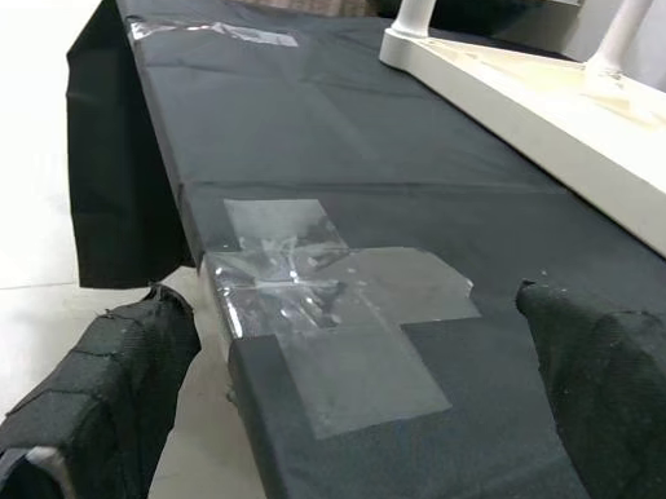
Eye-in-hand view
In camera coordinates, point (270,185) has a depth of 31.2 centimeters.
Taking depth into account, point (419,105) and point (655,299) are 29.3 centimeters apart.
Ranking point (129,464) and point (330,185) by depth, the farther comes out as point (330,185).
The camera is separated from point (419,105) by 51.9 centimeters.
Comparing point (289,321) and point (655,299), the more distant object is point (655,299).
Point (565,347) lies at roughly 8.9 centimeters from the camera.
